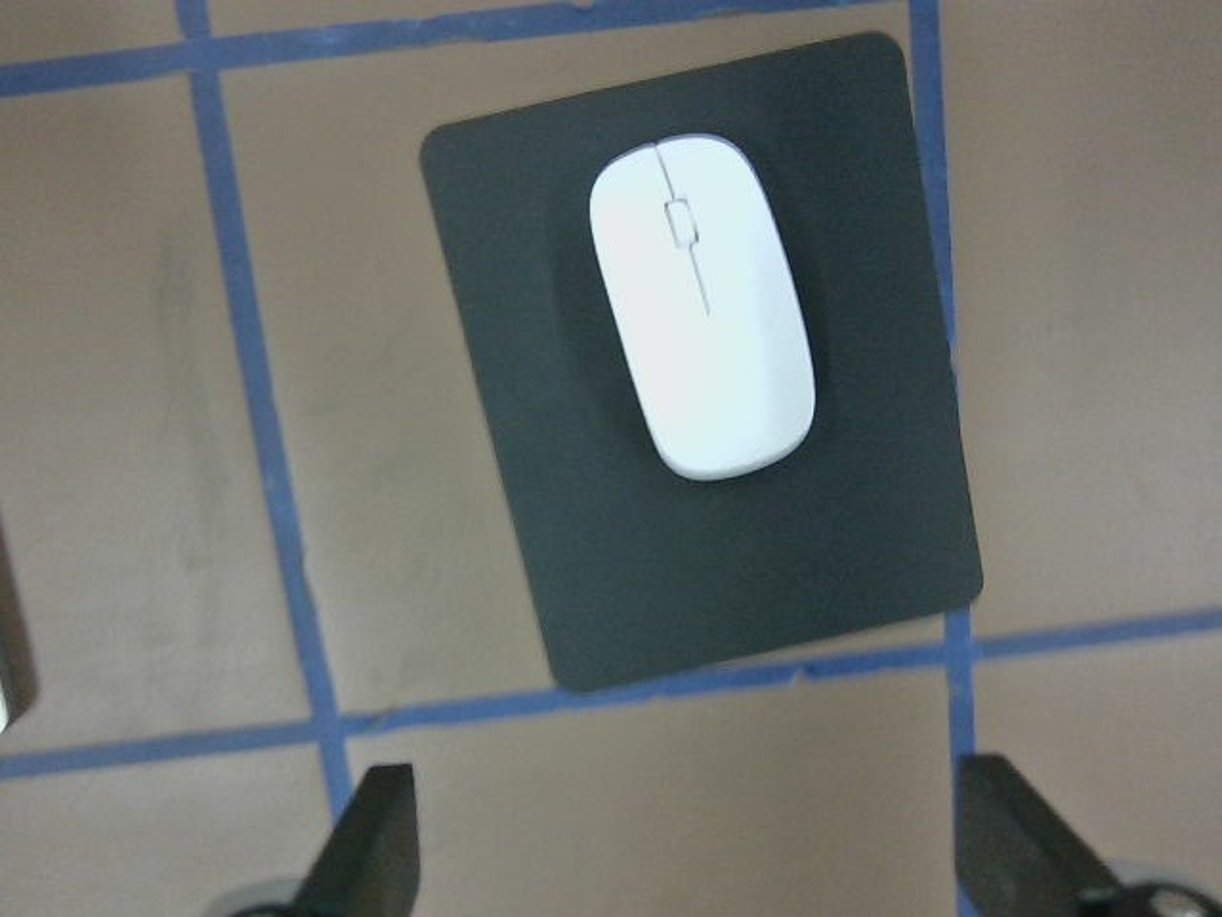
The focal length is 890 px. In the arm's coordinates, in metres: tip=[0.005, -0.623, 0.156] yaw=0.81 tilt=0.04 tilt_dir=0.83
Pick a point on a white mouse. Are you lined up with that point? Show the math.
White mouse: at (694, 266)
Spot straight below the gripper: (629, 566)
Gap right in the picture ≈ 0.022 m
Gap up in the picture ≈ 0.105 m
Picture right, in the arm's axes = (cos(yaw), sin(yaw)) = (cos(0.81), sin(0.81)) = (0.689, 0.724)
Picture up, in the arm's axes = (-sin(yaw), cos(yaw)) = (-0.724, 0.689)
Move = gap right * picture right + gap up * picture up = 0.022 * (0.689, 0.724) + 0.105 * (-0.724, 0.689) = (-0.061, 0.088) m
Goal = tip + move = (0.005, -0.623) + (-0.061, 0.088) = (-0.056, -0.535) m
Length of the move = sqrt((-0.061)^2 + 0.088^2) = 0.107 m
Lined up (within 0.02 m)? 0.107 >= 0.02, so no
